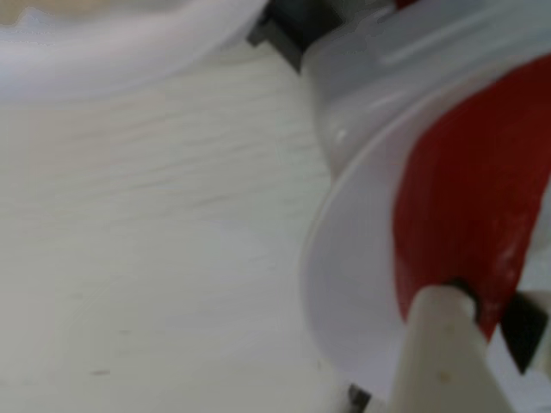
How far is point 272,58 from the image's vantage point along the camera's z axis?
0.631ft
